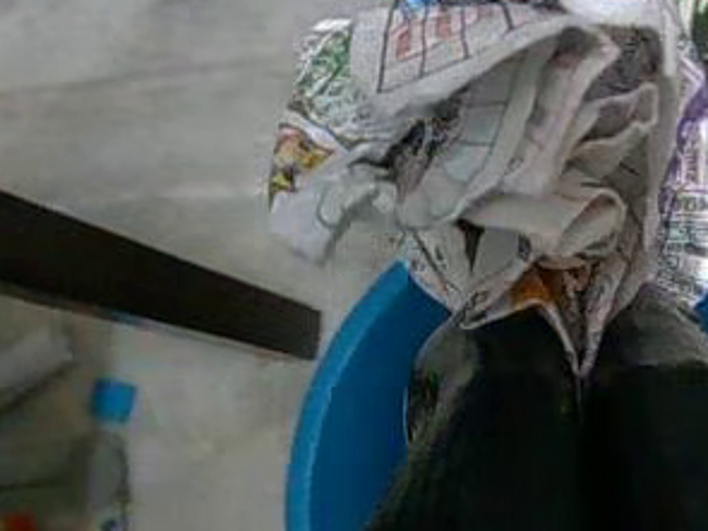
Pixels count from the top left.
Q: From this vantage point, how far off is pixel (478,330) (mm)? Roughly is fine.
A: 77 millimetres.
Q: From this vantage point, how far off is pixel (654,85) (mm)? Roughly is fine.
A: 80 millimetres.
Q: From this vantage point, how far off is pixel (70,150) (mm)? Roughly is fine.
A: 819 millimetres.
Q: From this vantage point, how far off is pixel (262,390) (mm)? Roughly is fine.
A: 724 millimetres.
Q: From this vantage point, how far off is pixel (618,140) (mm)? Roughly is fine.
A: 81 millimetres.
